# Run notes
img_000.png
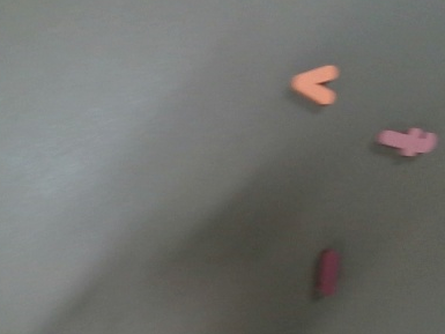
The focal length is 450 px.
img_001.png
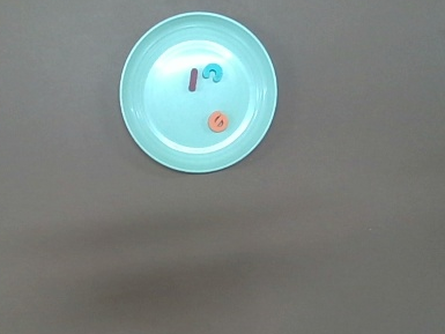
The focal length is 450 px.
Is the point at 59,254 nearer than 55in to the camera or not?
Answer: yes
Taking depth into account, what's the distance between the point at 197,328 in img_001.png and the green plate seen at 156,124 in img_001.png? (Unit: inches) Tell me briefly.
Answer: The distance is about 11.8in.
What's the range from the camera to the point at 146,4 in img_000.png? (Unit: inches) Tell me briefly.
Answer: About 10.3in from the camera.
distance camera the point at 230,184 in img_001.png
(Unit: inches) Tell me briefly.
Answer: The depth is 24.2in.
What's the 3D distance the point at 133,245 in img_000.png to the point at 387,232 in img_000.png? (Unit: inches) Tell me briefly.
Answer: roughly 6.3in
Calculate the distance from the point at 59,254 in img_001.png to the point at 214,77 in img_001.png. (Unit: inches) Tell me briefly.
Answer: I'd say 12.5in.
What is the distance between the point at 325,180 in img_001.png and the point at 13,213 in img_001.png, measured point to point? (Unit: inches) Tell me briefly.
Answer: approx 16.9in
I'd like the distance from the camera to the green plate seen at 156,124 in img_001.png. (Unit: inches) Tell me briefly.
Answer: I'd estimate 22.9in.
